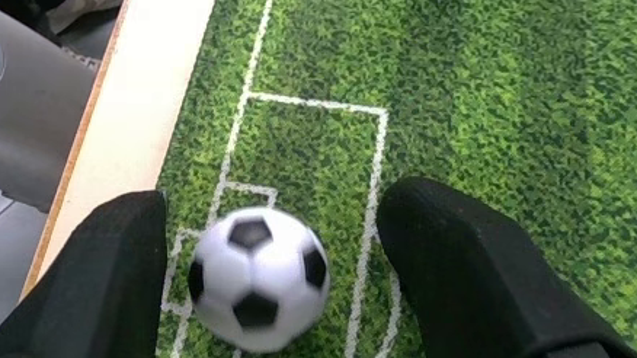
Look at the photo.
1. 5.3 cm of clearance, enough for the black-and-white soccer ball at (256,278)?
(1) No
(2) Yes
(2)
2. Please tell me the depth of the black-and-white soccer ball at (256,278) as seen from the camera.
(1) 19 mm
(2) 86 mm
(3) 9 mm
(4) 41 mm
(2)
